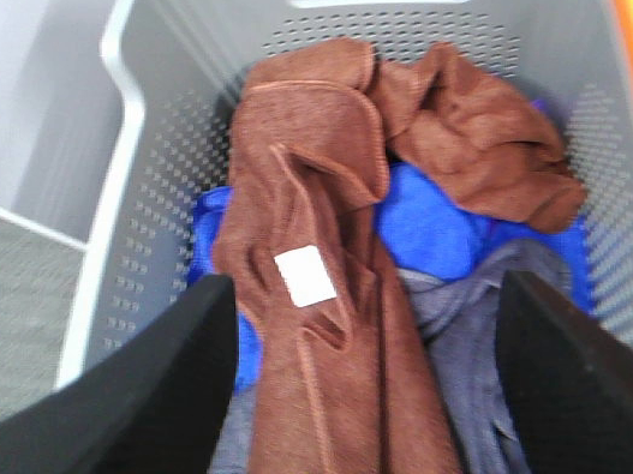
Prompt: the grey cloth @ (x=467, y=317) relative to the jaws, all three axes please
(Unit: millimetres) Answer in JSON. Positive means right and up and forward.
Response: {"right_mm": 62, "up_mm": -131, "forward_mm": 181}

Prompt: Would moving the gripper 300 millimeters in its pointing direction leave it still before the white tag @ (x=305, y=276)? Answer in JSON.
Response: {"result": false}

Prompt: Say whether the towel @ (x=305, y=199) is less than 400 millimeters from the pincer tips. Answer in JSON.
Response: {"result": true}

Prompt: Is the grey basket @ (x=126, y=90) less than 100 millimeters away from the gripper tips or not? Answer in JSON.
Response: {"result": false}

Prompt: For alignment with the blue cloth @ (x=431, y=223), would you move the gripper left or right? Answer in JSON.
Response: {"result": "right"}

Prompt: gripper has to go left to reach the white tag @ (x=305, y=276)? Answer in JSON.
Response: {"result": true}

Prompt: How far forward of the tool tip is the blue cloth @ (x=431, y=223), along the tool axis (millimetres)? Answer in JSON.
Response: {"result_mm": 226}

